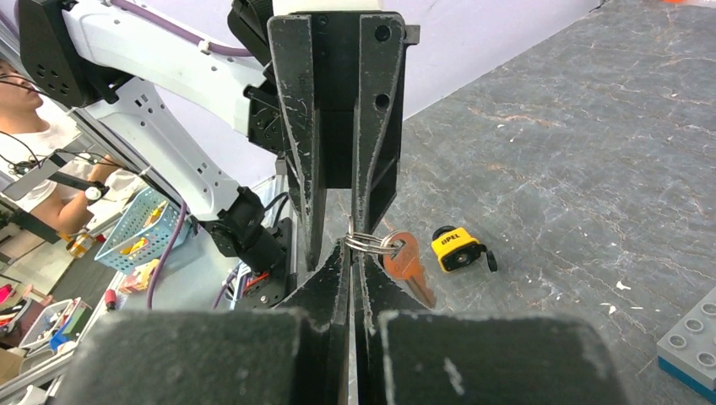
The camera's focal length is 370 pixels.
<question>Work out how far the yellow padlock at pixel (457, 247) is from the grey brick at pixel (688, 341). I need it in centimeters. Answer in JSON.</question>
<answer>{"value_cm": 20.2}</answer>
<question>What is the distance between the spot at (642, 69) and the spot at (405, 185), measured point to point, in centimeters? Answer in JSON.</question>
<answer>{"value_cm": 35.9}</answer>
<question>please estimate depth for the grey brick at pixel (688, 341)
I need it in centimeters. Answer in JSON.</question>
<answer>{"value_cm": 23.9}</answer>
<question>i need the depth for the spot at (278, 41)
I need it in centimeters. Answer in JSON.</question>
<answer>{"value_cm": 17.5}</answer>
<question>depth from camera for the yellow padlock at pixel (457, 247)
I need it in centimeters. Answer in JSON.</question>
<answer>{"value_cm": 40.6}</answer>
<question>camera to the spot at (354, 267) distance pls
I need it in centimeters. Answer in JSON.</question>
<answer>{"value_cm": 11.2}</answer>
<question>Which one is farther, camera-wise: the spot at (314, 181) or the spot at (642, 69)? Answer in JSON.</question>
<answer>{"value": "spot at (642, 69)"}</answer>
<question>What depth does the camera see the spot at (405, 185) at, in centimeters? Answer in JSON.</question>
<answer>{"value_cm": 58.5}</answer>
